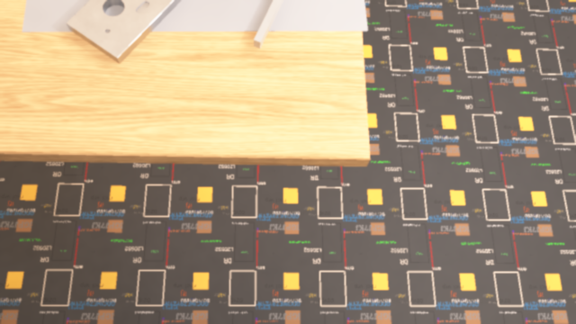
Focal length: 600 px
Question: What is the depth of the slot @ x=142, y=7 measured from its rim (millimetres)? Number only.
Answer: 3

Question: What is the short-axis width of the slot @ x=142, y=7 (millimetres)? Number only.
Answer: 11

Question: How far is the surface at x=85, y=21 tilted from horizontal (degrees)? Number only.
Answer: 0

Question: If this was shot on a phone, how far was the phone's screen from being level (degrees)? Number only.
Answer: 22

